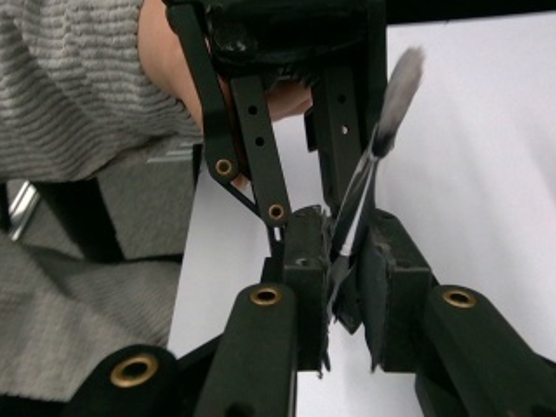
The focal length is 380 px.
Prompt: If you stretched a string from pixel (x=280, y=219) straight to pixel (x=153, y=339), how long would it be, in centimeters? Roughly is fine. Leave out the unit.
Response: 24

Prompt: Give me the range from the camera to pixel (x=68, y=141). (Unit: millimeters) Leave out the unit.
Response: 280

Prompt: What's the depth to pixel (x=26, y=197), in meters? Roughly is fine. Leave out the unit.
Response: 1.23

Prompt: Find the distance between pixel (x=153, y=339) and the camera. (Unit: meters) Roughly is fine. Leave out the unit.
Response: 0.33

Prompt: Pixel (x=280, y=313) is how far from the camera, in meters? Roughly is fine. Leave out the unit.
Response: 0.06

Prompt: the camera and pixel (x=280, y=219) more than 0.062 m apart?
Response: Yes

